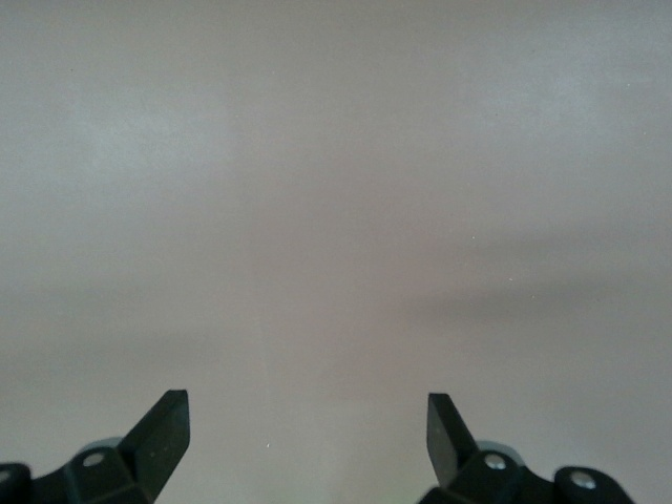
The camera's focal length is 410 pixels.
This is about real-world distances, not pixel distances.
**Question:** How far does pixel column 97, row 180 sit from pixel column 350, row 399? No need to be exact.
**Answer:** My estimate is 18 in.

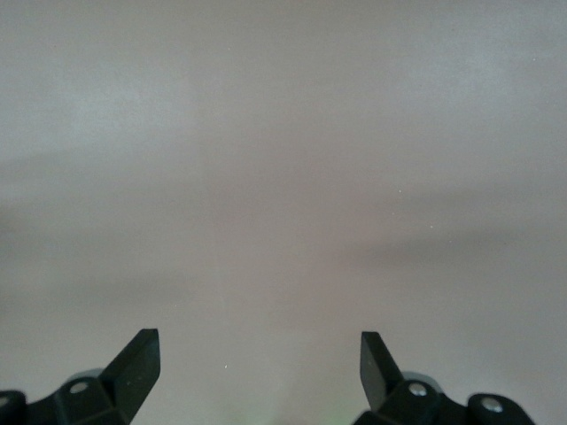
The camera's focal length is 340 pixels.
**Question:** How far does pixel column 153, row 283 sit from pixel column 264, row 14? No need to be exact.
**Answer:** My estimate is 18 in.

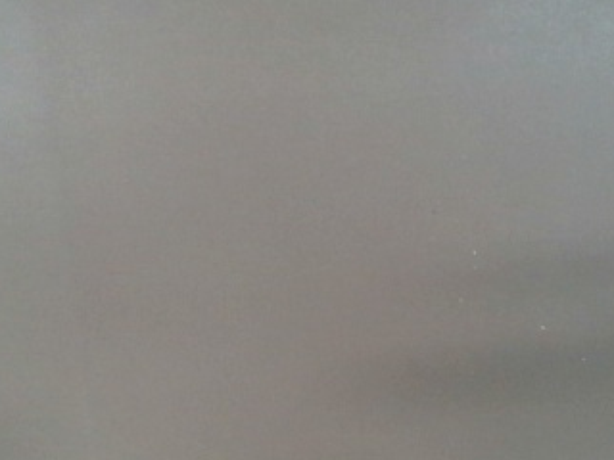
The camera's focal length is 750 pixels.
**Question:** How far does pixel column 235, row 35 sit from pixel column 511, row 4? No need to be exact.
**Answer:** My estimate is 8 in.

